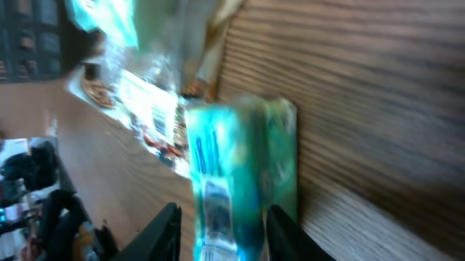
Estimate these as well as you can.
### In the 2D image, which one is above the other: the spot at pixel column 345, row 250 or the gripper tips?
the gripper tips

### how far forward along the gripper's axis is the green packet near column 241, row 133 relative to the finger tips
8mm

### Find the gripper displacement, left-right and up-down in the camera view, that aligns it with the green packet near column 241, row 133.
4mm right / 33mm up

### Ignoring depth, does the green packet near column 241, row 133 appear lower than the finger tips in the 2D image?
no

